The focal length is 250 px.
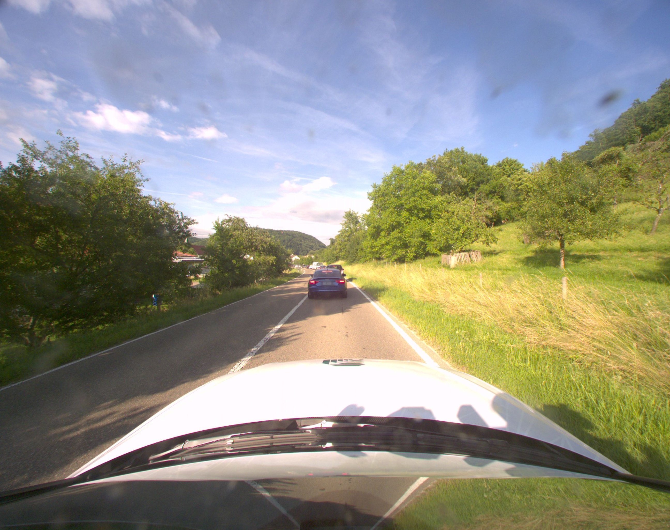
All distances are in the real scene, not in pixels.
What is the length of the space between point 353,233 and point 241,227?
3574 centimetres

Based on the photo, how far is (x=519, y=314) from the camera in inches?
229

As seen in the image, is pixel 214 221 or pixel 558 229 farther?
pixel 214 221

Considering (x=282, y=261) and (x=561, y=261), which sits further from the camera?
(x=282, y=261)

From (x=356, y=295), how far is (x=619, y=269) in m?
10.2

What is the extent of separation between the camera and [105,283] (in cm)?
847

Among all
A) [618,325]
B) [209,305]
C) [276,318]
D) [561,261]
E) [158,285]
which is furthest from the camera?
[561,261]

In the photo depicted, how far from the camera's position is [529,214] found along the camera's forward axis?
1205cm

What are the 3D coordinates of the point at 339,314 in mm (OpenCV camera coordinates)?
(-12, 1556, 7701)

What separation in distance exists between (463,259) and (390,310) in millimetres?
13260

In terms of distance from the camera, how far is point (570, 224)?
10533 mm

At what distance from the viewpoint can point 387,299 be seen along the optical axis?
10.5 metres

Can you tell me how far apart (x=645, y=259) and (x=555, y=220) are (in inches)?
181

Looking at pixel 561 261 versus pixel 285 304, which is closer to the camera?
pixel 285 304

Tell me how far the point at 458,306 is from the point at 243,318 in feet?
20.2

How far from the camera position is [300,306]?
366 inches

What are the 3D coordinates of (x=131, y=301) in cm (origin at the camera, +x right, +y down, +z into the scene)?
(-682, 121, 821)

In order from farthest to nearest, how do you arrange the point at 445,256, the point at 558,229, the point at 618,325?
1. the point at 445,256
2. the point at 558,229
3. the point at 618,325

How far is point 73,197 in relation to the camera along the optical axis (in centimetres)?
785

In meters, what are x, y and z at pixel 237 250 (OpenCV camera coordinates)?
(-7.49, -0.92, 18.42)

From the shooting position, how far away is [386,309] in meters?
8.65

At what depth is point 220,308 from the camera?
952 centimetres

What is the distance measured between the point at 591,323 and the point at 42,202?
12684 millimetres
